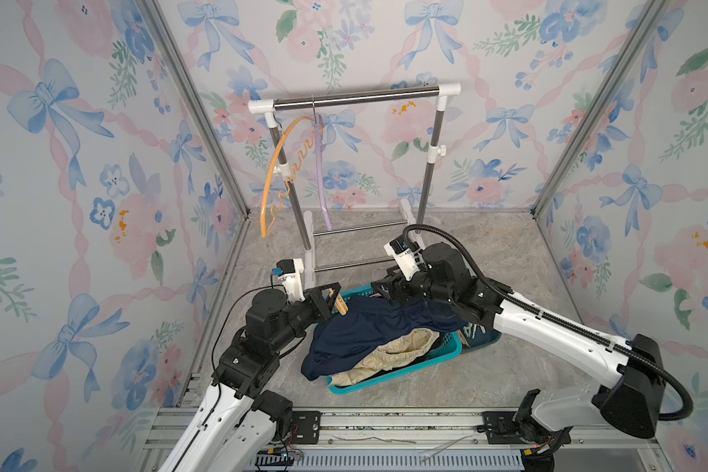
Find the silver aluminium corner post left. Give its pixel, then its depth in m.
(212, 138), 0.989 m
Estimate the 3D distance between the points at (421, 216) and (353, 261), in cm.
28.3
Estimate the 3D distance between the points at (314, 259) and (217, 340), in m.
0.519
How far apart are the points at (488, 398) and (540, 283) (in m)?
0.436
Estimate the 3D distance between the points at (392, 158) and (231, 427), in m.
0.902
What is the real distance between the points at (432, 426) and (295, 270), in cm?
53.1
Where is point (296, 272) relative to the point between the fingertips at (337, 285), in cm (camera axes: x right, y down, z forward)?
-7.6, -3.7, -7.3
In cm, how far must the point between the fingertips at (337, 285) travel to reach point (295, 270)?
11.4
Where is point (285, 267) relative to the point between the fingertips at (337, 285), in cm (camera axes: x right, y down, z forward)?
-9.7, -4.7, -8.3
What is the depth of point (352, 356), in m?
0.731
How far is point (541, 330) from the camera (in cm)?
47.9
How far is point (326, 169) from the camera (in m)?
1.134
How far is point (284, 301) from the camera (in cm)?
52.4
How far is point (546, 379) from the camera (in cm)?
83.7
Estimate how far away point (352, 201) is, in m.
1.243
